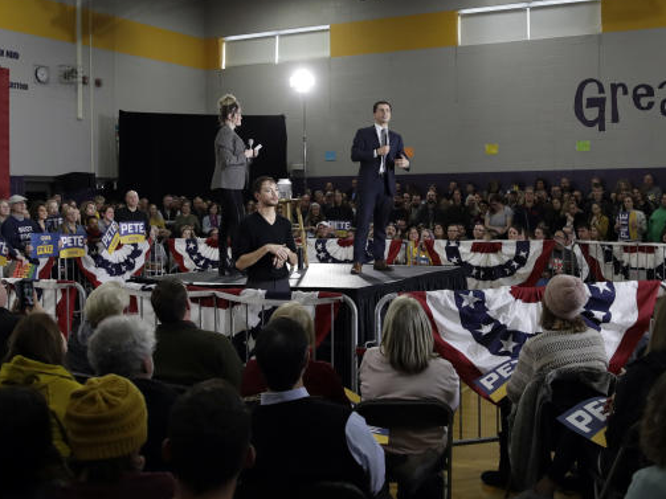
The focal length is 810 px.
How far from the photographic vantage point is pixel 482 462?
4.85 meters

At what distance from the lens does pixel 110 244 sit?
10325 millimetres

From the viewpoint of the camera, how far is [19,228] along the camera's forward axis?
11194 millimetres

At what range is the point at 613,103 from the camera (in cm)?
1440

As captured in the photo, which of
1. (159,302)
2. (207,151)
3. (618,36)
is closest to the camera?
(159,302)

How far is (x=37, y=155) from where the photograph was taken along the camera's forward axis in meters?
15.6

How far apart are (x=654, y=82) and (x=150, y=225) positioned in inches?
359

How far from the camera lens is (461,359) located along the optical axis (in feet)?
17.5

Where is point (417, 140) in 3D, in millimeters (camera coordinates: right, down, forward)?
(1749, -2236, 16505)

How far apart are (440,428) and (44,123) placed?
13941 mm

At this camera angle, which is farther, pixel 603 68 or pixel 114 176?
pixel 114 176

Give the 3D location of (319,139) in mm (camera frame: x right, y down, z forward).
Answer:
(-275, -2394, 17594)

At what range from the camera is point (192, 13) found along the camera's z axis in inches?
743

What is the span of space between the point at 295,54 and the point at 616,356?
1393 centimetres

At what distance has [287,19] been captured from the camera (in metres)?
17.9

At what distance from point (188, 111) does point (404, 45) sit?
542 centimetres

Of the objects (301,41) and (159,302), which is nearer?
(159,302)

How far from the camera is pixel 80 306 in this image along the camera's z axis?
8552 mm

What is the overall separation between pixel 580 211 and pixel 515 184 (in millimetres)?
1884

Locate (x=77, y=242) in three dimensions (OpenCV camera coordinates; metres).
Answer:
(-3.06, -0.09, 10.04)

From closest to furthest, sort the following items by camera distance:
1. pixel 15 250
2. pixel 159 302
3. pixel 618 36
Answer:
pixel 159 302 → pixel 15 250 → pixel 618 36

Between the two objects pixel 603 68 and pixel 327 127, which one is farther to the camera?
pixel 327 127

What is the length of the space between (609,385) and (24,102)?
14.1 meters
